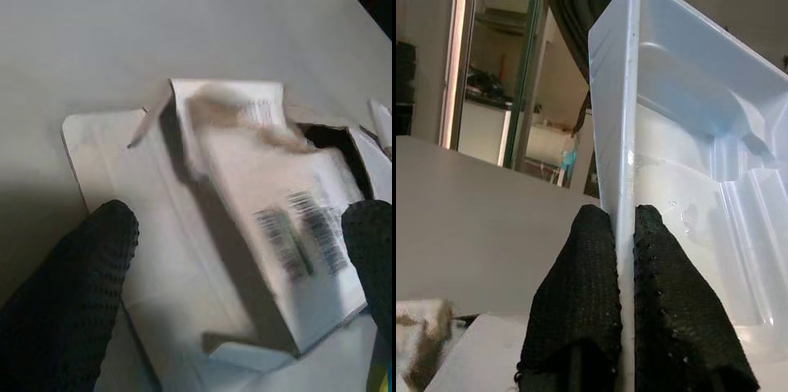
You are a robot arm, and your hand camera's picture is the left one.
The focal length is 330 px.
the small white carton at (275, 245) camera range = 10.9 centimeters
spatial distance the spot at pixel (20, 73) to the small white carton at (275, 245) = 10.5 centimeters
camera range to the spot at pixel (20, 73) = 11.7 centimeters
